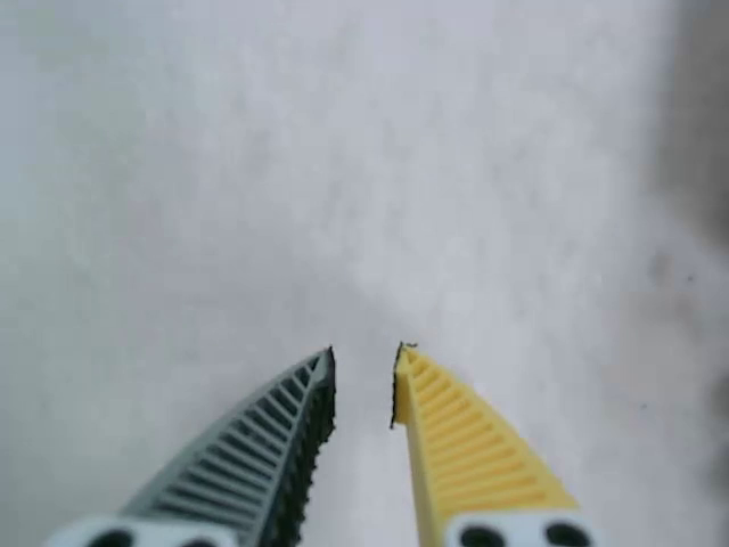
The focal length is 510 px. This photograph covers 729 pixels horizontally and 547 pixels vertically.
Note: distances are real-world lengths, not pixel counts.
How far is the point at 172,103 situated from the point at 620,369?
163 mm

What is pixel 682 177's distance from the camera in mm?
155

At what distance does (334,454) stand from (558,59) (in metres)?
0.141

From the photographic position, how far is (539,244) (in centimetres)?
15.8

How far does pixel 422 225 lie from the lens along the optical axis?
0.161 meters

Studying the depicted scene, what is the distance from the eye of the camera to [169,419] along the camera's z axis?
0.546ft

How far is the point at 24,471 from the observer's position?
16.9 centimetres

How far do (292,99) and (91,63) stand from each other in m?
0.068

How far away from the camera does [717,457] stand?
0.154m

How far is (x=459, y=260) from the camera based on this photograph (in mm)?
161

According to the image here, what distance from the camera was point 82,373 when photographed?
0.168 m

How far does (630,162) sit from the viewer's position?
0.156 m

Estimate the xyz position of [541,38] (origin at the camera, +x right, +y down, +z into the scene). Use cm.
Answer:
(5.4, -7.3, 15.8)

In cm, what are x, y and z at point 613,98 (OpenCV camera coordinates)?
(7.5, -5.3, 15.7)

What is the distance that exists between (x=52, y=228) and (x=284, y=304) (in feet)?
0.265

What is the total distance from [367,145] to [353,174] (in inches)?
0.40

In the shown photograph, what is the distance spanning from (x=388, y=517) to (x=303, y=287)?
0.077 metres

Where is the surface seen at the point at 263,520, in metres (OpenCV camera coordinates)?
(-0.016, 0.038, 0.079)
